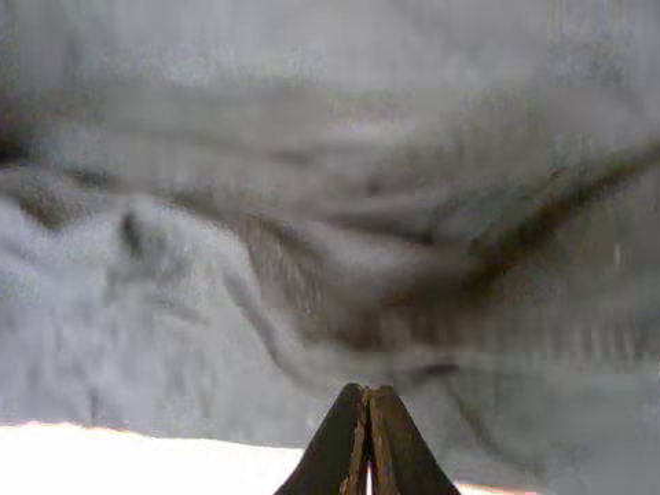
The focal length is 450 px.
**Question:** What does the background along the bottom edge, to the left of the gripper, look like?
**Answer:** Plain, bright white

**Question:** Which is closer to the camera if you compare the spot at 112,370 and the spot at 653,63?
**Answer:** the spot at 653,63

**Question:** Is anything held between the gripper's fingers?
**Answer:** No, nothing can be seen held between the gripper's fingers.

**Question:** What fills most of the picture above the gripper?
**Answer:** It is a wrinkled grey cloth.

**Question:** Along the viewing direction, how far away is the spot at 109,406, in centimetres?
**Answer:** 25.2 centimeters

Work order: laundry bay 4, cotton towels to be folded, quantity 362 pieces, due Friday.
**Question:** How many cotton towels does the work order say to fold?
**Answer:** The work order says to fold 362 pieces.

